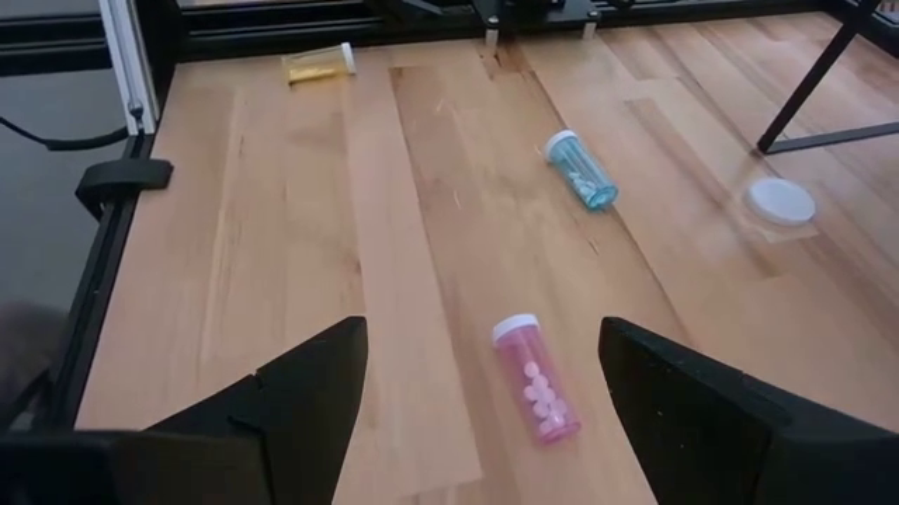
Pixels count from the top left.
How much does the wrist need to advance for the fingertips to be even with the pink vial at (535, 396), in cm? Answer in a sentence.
The pink vial at (535, 396) lies ahead of the gripper tips, along the gripper axis, by 9.9 centimetres.
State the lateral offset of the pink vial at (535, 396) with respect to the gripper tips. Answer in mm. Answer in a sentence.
Measured left/right from the fingertips, the pink vial at (535, 396) sits 35 millimetres to the right.
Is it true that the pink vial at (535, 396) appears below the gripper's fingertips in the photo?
Yes.
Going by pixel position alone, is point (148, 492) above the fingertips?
No.
